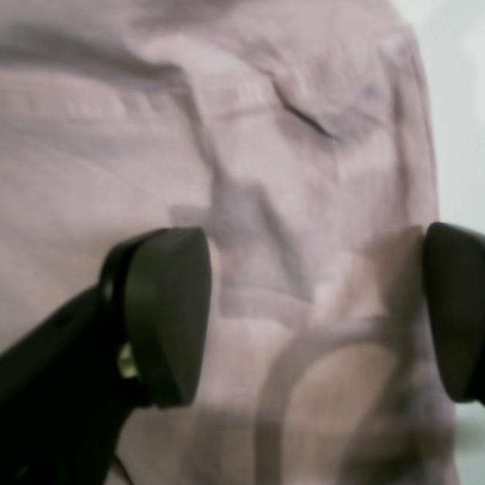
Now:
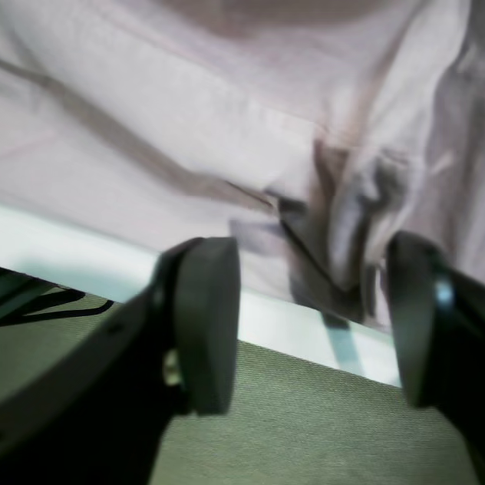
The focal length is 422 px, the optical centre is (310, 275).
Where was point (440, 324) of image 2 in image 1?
on the gripper
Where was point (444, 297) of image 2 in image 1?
on the gripper
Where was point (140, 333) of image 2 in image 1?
on the gripper
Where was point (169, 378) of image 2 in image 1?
on the gripper
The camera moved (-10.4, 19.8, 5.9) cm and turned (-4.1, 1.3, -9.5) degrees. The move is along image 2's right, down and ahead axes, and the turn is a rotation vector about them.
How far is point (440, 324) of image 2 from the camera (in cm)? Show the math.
In image 1: it moves with the camera, so can't triangulate
Depth by eye ≈ 8.5 cm
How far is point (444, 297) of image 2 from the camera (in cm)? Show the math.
In image 1: it moves with the camera, so can't triangulate
Depth by eye ≈ 8.4 cm
